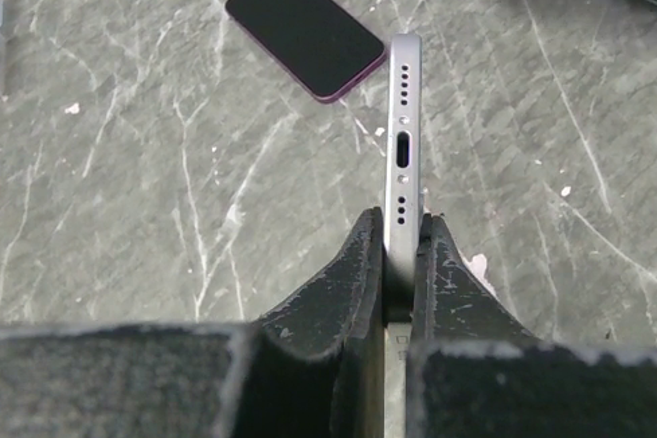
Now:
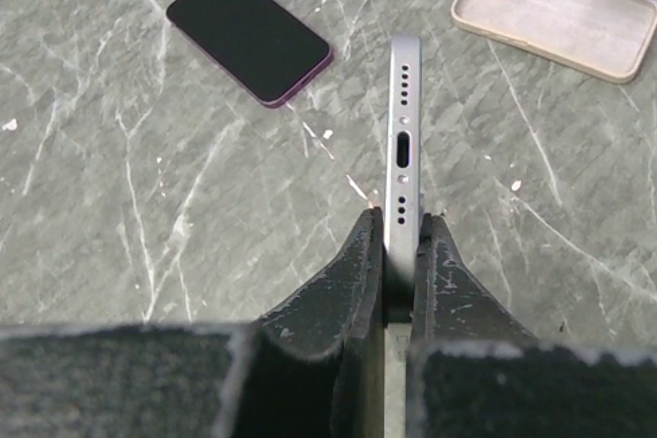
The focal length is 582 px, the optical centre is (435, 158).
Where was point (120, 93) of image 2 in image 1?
[178, 82]
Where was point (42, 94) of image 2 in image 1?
[104, 80]
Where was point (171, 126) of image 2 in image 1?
[226, 117]
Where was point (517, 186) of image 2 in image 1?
[567, 191]
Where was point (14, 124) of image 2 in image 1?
[76, 108]
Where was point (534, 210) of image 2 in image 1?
[583, 216]
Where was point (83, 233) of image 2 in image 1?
[140, 216]
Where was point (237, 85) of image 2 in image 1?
[292, 79]
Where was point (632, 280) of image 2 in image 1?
out of view
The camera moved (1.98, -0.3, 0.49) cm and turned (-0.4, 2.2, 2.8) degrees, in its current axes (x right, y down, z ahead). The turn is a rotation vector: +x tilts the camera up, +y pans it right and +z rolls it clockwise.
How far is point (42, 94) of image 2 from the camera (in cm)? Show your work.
Same point in image 1: (104, 80)
Lens distortion: small
Corrected for the turn = (104, 80) rotated by (0.4, -2.2, -2.8) degrees = (70, 91)
Disparity in x = 70 − 42 = 28 px
Pixels from centre = 70 − 435 = -365 px
Depth = (focal length × move right − pixels from centre × move ahead) ÷ disparity = (582 × 1.98 − (-365) × 0.49) ÷ 28 = (1152.36 − (-178.85)) ÷ 28 = 1331.21 ÷ 28 = 47.5 cm
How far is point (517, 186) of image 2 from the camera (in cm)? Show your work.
Same point in image 1: (567, 191)
Lens distortion: small
Corrected for the turn = (567, 191) rotated by (0.4, -2.2, -2.8) degrees = (545, 181)
Disparity in x = 545 − 517 = 28 px
Pixels from centre = 545 − 435 = 110 px
Depth = (focal length × move right − pixels from centre × move ahead) ÷ disparity = (582 × 1.98 − 110 × 0.49) ÷ 28 = (1152.36 − 53.9) ÷ 28 = 1098.46 ÷ 28 = 39.2 cm
